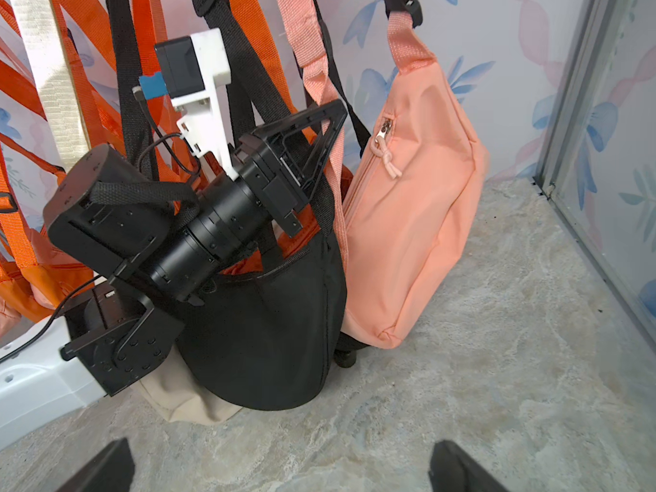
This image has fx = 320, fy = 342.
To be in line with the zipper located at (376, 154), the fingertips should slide 0.092 m right.
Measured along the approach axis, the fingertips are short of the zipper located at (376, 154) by 0.297 m.
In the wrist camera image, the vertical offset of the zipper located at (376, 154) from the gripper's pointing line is 0.041 m up.
